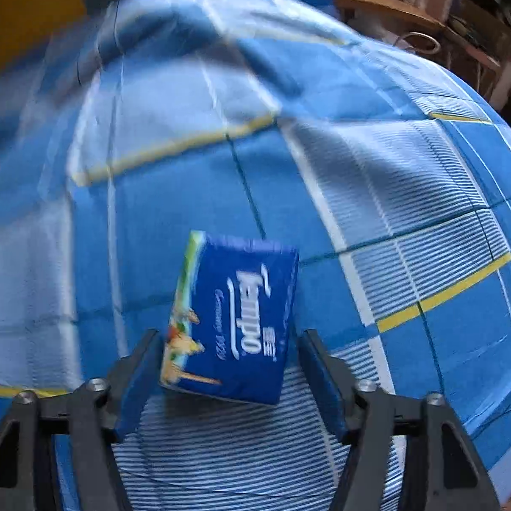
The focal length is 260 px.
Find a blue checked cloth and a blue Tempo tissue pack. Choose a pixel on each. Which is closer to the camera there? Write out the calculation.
Blue checked cloth: pixel (220, 107), depth ≈ 18.8 cm
Blue Tempo tissue pack: pixel (232, 310), depth ≈ 10.2 cm
Depths: 10.2 < 18.8
Closer to the camera: blue Tempo tissue pack
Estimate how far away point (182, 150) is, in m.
0.18
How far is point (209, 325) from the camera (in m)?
0.10
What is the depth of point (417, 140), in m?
0.16
